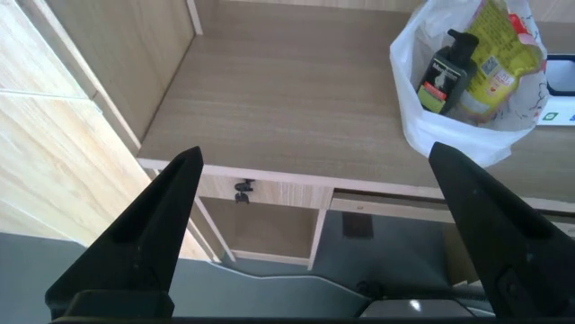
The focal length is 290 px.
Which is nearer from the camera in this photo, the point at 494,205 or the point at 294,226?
the point at 494,205

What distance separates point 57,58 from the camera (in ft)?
1.005

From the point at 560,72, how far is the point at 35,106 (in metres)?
0.763

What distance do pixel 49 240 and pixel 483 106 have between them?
1390 millimetres

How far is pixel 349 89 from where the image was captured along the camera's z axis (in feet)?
1.707

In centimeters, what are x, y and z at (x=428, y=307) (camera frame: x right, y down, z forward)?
(45.3, 45.2, 95.4)

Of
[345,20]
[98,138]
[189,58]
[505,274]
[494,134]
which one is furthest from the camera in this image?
[345,20]

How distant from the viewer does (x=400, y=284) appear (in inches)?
39.17

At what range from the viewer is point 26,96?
14.31 inches

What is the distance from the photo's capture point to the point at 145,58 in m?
0.444

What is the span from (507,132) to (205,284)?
948mm

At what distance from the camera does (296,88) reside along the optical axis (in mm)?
520

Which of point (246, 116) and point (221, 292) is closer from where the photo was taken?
point (246, 116)

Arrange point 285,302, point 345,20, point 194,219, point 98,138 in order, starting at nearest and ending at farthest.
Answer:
point 98,138 → point 345,20 → point 194,219 → point 285,302

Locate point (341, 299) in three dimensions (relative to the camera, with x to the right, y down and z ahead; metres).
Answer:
(0.177, 0.433, 0.972)

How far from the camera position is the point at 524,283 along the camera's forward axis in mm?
78

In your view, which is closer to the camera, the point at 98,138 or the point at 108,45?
the point at 108,45

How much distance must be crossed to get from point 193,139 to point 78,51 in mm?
181

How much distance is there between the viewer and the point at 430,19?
54.9 cm

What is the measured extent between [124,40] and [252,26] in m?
0.300

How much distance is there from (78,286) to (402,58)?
472 mm

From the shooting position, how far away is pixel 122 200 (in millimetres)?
605

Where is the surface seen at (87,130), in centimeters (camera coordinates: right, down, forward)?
(-27.8, -5.2, 40.7)
